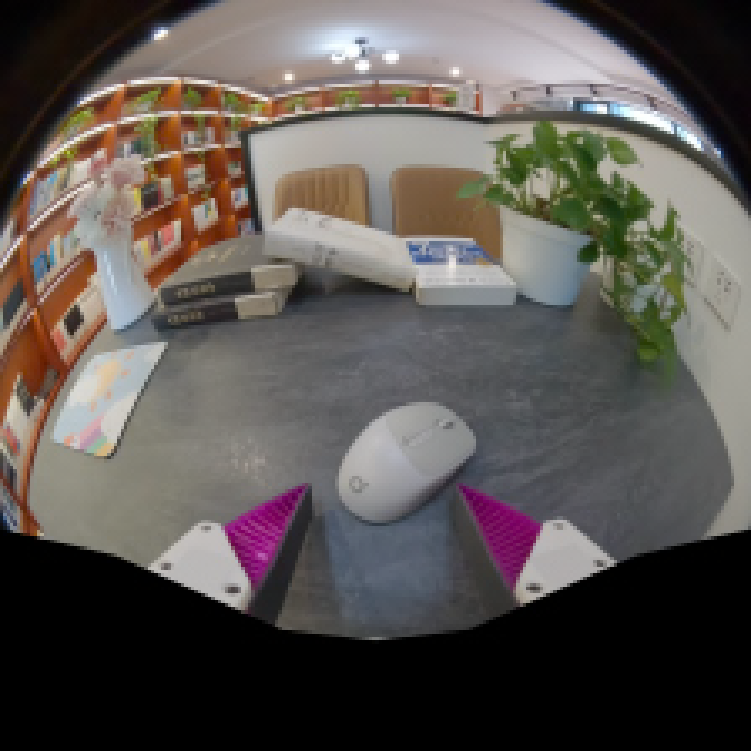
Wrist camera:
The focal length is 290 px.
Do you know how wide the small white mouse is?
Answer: 2.4 inches.
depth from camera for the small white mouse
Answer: 7.1 inches.
